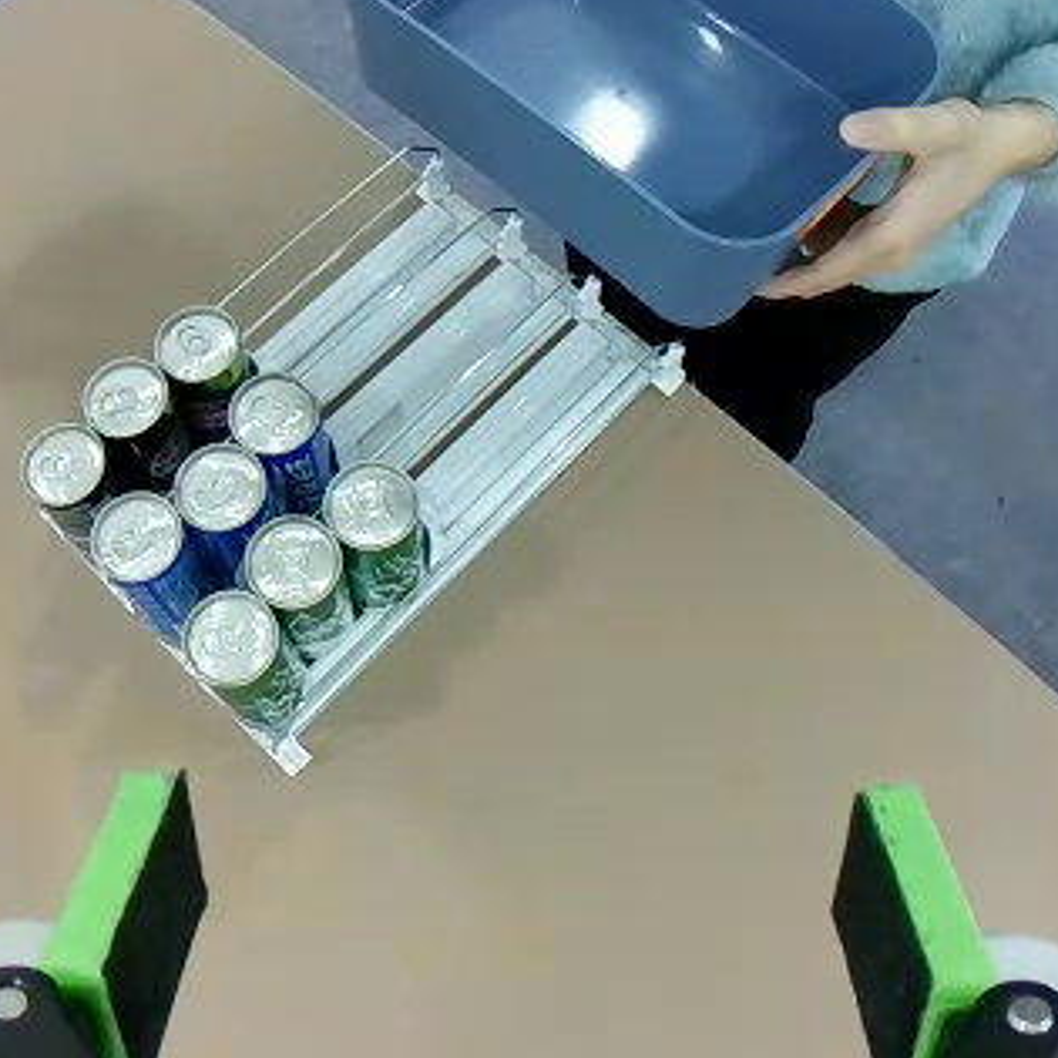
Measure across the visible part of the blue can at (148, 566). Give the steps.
Real size ≈ 4.6 cm
Edge pixels: (121, 589), (186, 536)
Size in pixels = √((186 − 121)² + (589 − 536)²) = 84 px
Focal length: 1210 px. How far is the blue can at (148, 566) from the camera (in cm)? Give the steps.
Distance from the camera = focal length × real size / size in pixels = 1210 × 4.6 / 84 = 66.3 cm
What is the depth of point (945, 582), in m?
1.75
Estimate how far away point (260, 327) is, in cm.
84.4
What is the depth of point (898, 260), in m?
0.59
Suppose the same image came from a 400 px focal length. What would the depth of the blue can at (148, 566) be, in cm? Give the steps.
Distance from the camera = focal length × real size / size in pixels = 400 × 4.6 / 84 = 21.9 cm
